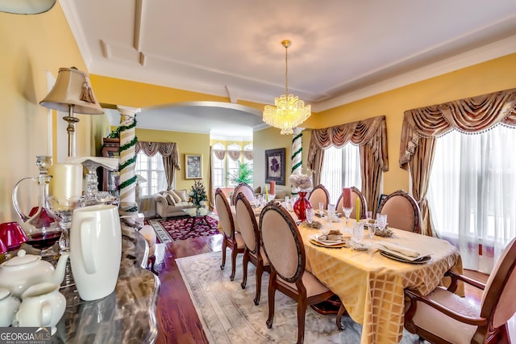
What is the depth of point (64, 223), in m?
0.936
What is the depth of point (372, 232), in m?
1.770
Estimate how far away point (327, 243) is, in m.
1.696
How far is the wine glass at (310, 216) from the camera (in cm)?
225.6
